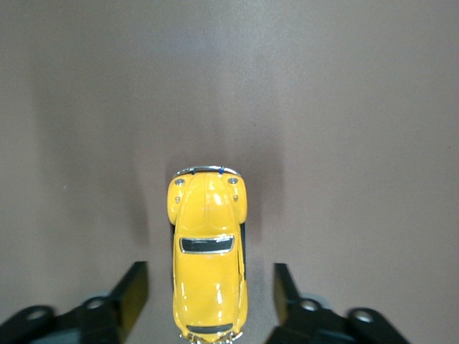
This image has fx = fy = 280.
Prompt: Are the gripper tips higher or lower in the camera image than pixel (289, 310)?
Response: higher

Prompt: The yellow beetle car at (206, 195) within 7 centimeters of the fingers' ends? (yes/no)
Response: yes

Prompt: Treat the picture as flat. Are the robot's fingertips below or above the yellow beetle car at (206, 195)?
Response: below

